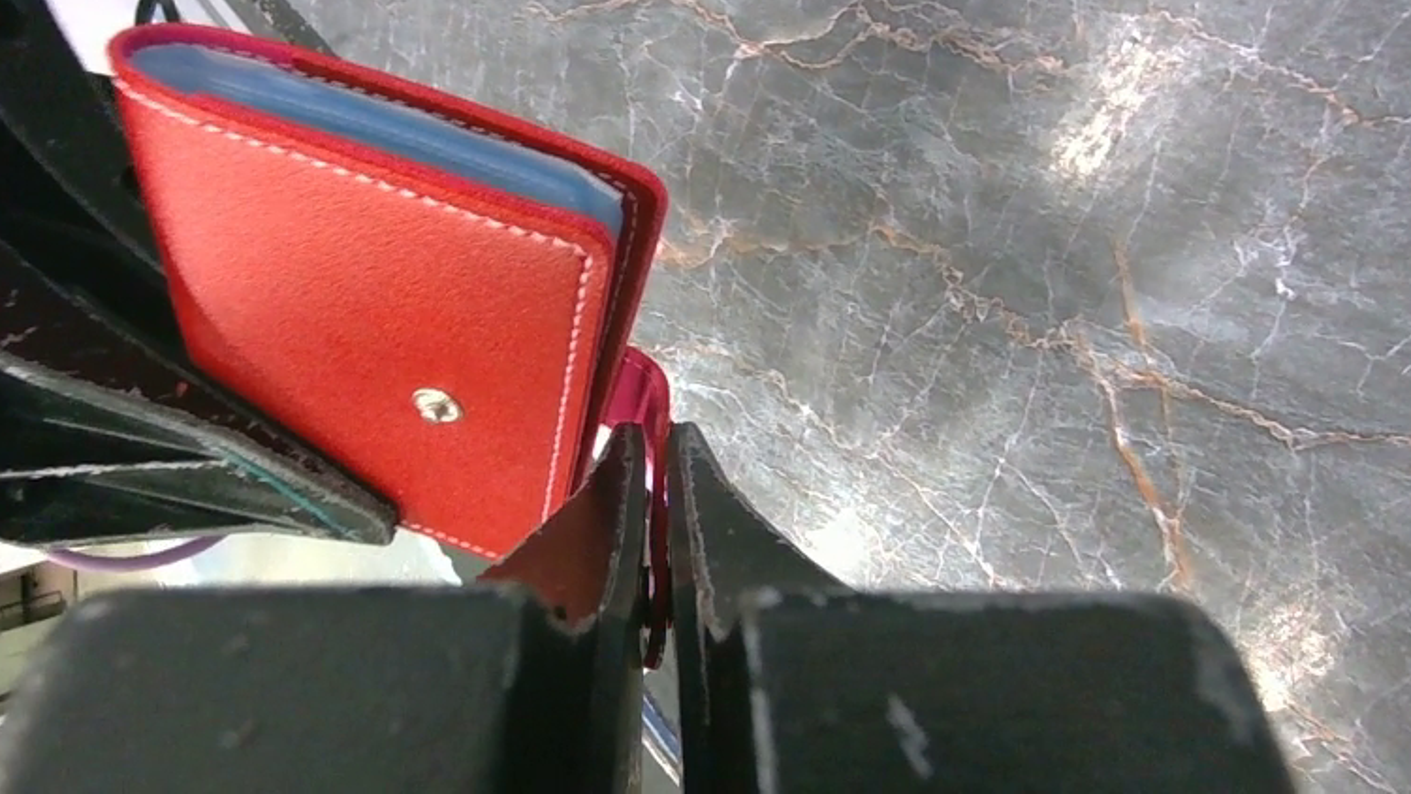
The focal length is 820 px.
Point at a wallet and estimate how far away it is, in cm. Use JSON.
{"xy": [409, 239], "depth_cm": 11.1}
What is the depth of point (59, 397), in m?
0.150
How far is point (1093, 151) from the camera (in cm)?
16.7
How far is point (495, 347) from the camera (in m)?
0.122
